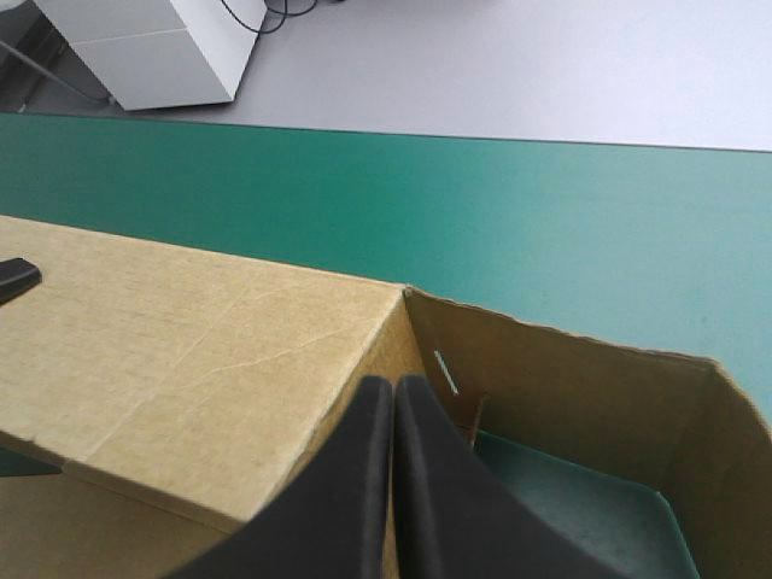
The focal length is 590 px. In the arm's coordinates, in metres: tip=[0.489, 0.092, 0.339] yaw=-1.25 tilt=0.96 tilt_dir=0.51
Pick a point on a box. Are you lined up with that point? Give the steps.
Box: pixel (181, 376)
Where the gripper would land, going straight down: (498, 567)
Error right in the picture ≈ -0.083 m
Error up in the picture ≈ 0.035 m
Picture right, in the arm's axes = (cos(yaw), sin(yaw)) = (cos(-1.25), sin(-1.25)) = (0.315, -0.949)
Picture up, in the arm's axes = (-sin(yaw), cos(yaw)) = (0.949, 0.315)
Move = error right × picture right + error up × picture up = -0.083 × (0.315, -0.949) + 0.035 × (0.949, 0.315) = (0.007, 0.090) m
Goal = tip + move = (0.489, 0.092) + (0.007, 0.090) = (0.496, 0.182) m
Length of the move = √(0.007² + 0.090²) = 0.090 m
Lined up (within 0.02 m)? 0.090 ≥ 0.02, so no
